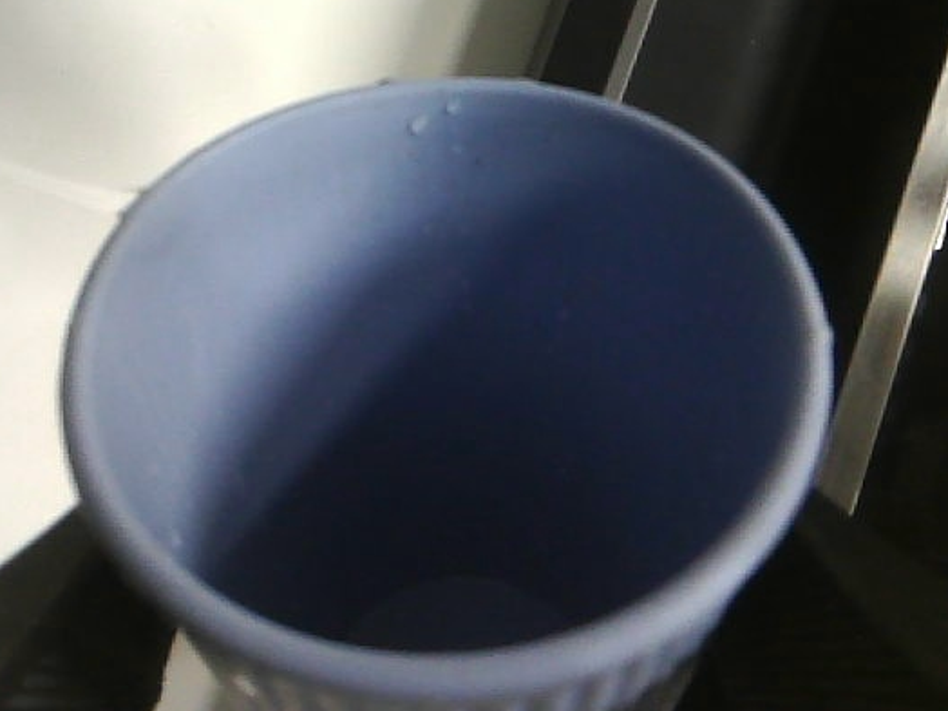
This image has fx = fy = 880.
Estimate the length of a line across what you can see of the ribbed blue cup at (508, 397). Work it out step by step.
Physical span ≈ 7.1 cm
Edge pixels: (62, 397), (829, 397)
Apparent span = 829 - 62 = 767 px
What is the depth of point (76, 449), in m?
0.078
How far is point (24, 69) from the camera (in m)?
0.342
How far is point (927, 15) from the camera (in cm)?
31.5
